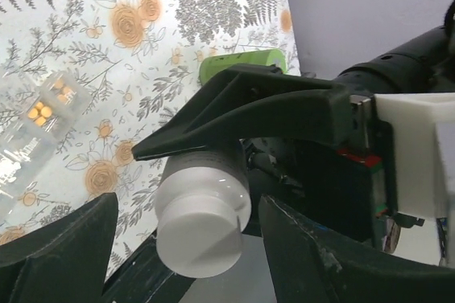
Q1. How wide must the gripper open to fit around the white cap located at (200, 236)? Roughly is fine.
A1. roughly 37 mm

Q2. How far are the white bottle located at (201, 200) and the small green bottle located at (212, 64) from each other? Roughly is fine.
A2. It's about 325 mm.

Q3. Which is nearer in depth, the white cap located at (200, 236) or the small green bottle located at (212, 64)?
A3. The white cap is nearer.

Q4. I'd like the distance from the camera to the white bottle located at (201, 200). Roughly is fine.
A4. That's 139 mm.

